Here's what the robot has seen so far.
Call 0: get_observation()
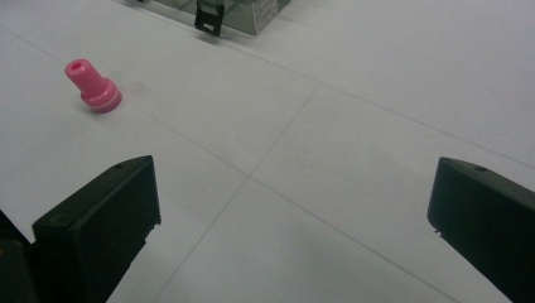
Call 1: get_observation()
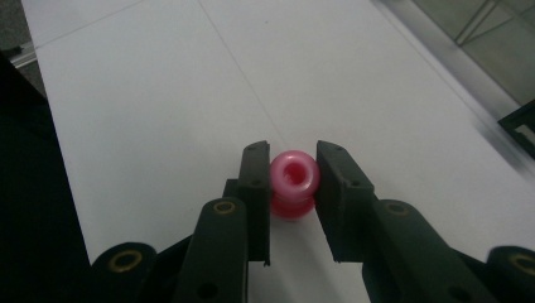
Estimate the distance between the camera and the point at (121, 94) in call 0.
Around 23 centimeters
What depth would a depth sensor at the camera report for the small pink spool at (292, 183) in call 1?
Around 9 centimeters
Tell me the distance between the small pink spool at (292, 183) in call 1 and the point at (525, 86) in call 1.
Around 14 centimeters
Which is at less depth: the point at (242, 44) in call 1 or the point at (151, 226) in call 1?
The point at (151, 226) in call 1
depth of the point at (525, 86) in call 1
Around 14 centimeters
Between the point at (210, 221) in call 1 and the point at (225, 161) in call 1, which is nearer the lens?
The point at (210, 221) in call 1
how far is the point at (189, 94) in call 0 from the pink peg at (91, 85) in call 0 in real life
Around 7 centimeters
